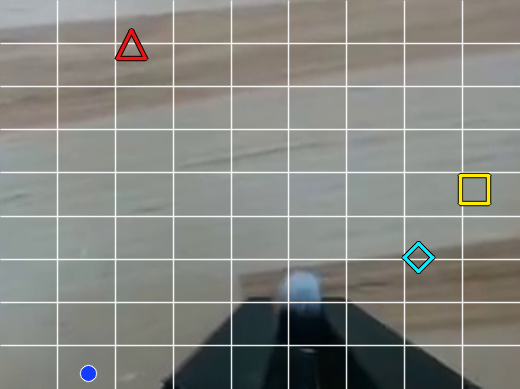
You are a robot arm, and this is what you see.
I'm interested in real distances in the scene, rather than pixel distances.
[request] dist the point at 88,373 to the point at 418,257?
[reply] 55 mm
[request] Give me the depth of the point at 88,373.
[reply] 105 mm
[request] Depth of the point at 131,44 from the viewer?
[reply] 113 mm
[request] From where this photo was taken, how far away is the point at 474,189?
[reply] 116 mm
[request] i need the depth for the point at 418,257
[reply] 113 mm
